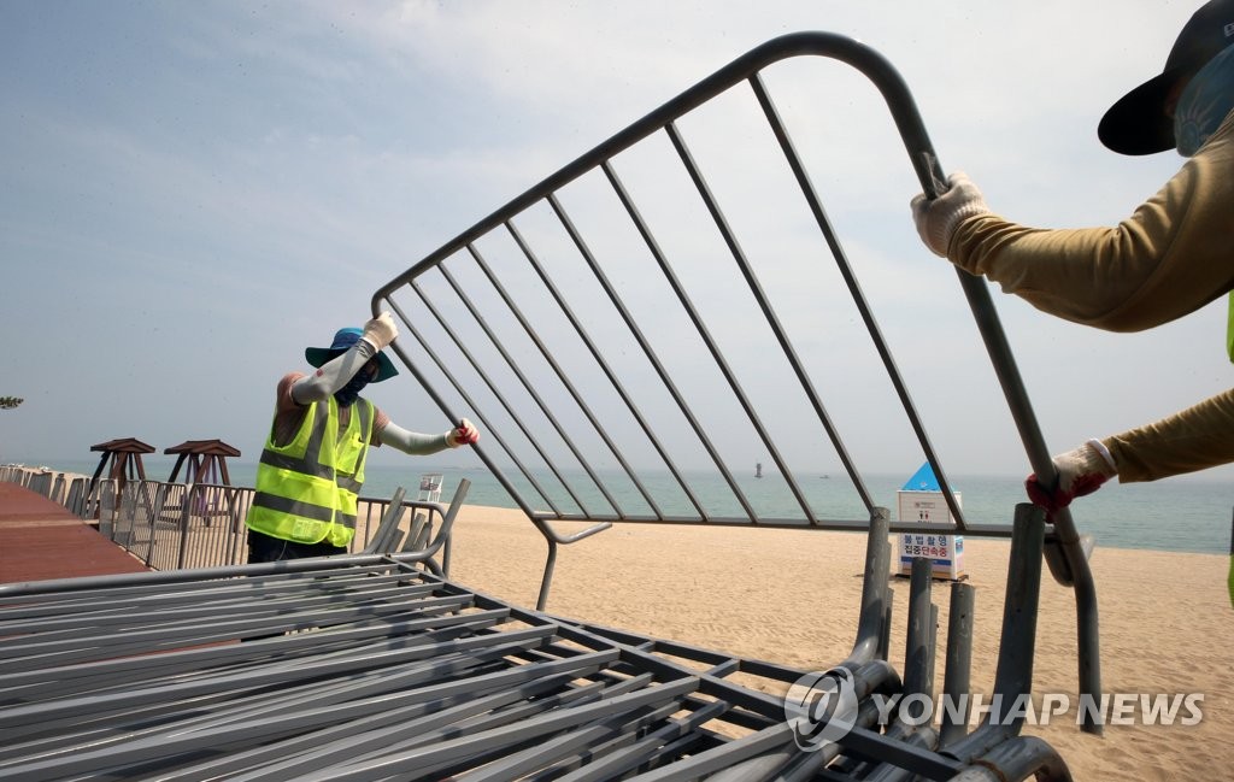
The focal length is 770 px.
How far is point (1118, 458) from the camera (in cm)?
139.4
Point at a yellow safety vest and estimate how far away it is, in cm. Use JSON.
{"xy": [313, 477], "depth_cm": 264.3}
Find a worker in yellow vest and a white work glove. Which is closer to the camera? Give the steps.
Worker in yellow vest: at (329, 448), depth ≈ 271.2 cm
White work glove: at (1074, 476), depth ≈ 133.2 cm
Depths: 133.2 < 271.2
Closer: white work glove
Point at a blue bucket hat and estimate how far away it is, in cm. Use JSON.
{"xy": [345, 347], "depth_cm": 291.0}
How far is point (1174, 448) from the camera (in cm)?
138.4
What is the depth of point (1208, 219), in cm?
102.2
